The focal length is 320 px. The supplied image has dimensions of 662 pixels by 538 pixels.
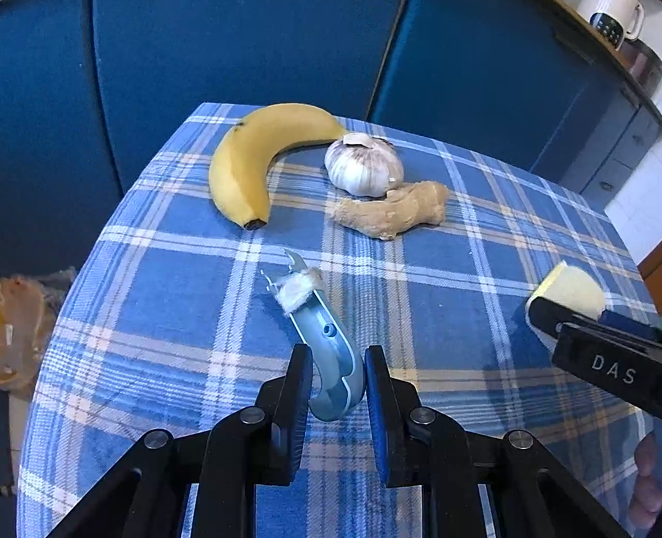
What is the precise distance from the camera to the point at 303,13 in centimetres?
28.5

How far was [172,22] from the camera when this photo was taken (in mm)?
244

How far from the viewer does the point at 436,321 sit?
0.17 m

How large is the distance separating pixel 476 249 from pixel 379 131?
153 millimetres

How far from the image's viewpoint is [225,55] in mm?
303

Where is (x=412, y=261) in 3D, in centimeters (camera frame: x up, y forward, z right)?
(0.5, 19.5, 5.1)

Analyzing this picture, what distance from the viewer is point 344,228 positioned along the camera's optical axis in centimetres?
20.1

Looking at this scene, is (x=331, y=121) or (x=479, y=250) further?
(x=331, y=121)

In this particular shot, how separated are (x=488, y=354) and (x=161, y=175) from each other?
0.25 m

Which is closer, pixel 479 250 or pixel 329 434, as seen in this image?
pixel 329 434

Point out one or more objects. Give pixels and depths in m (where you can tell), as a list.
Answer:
- banana [255, 160]: 0.190 m
- light blue peeler [330, 357]: 0.126 m
- sponge [573, 287]
- checked tablecloth [182, 311]: 0.147 m
- garlic bulb [363, 166]: 0.202 m
- bag liner [11, 326]

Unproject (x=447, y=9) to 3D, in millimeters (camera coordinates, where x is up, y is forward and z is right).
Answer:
(353, 304, 154)

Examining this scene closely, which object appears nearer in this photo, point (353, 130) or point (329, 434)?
point (329, 434)

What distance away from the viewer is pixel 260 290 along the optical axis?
0.535 feet

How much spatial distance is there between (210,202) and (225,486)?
176 millimetres

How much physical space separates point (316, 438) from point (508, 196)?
0.27 metres

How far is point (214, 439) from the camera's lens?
6.7cm

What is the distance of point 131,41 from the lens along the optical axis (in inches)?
9.49
